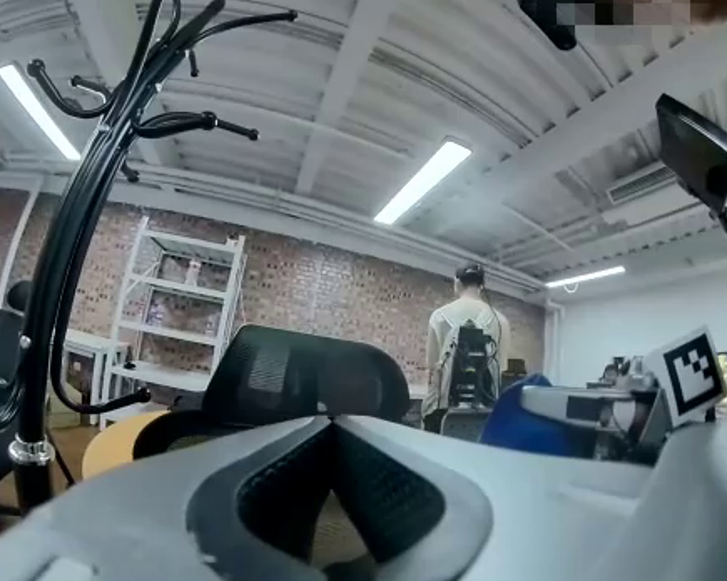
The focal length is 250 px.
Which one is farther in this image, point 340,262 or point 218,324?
point 340,262

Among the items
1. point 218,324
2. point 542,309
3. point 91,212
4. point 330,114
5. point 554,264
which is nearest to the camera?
point 91,212

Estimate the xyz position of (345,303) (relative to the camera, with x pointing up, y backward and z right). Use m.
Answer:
(-0.156, -3.111, -0.223)

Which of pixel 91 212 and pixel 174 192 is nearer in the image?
pixel 91 212

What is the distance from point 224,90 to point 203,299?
2.07 meters

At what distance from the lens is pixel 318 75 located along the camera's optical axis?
1.50 m

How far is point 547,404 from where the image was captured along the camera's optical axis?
0.19 meters

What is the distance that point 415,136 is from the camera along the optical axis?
2021 millimetres

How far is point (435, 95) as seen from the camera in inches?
63.39

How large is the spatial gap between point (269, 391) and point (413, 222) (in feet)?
10.78

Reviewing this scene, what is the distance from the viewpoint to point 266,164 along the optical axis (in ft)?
8.13

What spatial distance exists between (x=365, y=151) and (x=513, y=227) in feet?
6.91

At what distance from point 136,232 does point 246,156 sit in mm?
1594

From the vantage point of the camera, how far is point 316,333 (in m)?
2.91

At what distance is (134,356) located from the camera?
199.7cm

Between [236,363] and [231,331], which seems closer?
[236,363]

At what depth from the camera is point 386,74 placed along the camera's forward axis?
1474 mm

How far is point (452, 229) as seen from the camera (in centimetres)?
327.8

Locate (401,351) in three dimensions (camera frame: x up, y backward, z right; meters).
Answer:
(-0.809, -3.342, 0.519)

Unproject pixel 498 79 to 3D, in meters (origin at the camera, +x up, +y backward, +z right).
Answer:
(1.447, -1.386, 0.994)

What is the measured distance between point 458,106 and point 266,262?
2433mm

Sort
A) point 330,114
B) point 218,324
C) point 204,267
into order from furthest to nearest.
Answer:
point 204,267, point 218,324, point 330,114

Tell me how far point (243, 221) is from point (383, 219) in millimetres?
1628
